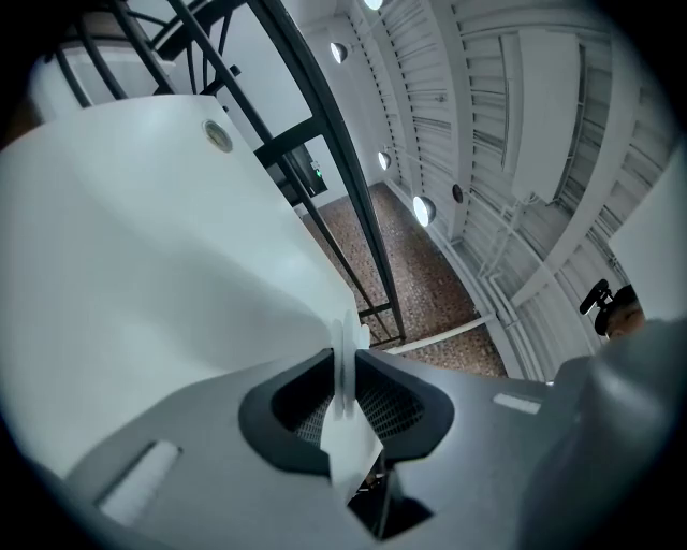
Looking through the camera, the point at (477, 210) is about 246.0 centimeters away.
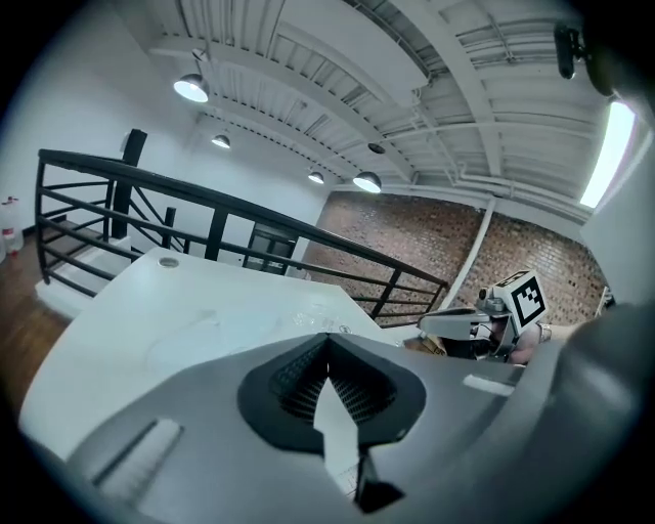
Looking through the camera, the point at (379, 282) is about 133.1 centimeters away.
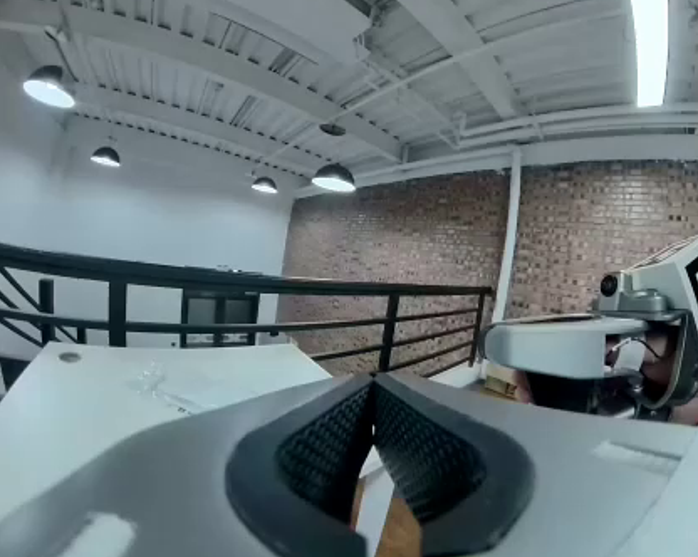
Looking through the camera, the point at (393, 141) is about 363.2 centimeters away.
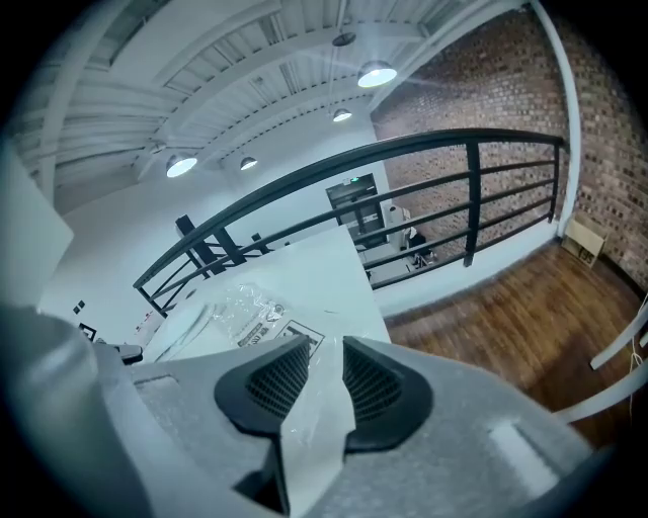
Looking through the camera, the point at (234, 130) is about 294.1 centimeters away.
